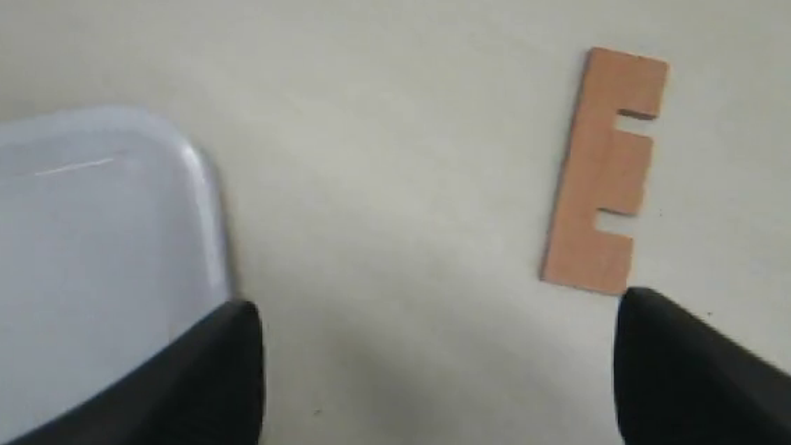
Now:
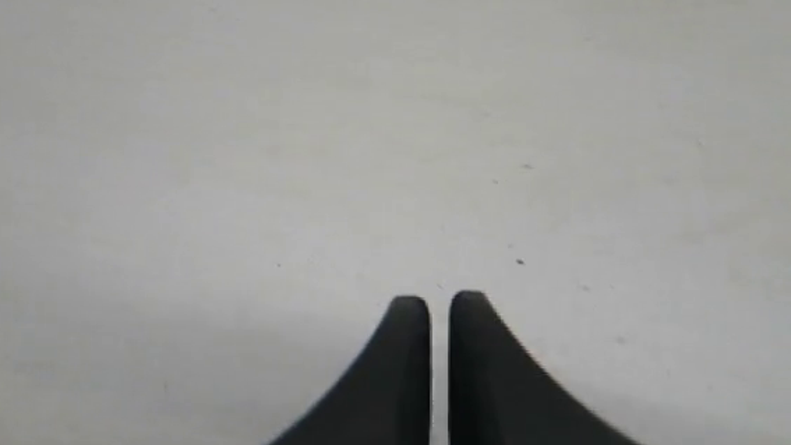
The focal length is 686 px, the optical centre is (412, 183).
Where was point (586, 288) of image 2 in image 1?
out of view
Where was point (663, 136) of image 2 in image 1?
out of view
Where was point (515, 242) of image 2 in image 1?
out of view
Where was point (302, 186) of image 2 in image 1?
out of view
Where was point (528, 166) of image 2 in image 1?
out of view
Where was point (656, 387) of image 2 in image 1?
out of view
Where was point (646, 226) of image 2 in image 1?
out of view
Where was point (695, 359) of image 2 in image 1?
out of view
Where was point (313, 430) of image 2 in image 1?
on the gripper
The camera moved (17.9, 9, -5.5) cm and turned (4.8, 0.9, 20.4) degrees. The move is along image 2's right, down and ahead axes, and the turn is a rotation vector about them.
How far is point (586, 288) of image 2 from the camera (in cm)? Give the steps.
In image 1: out of view, so can't triangulate
Depth ≈ 24.3 cm
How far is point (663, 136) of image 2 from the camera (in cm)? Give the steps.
In image 1: out of view, so can't triangulate
Depth ≈ 25.8 cm
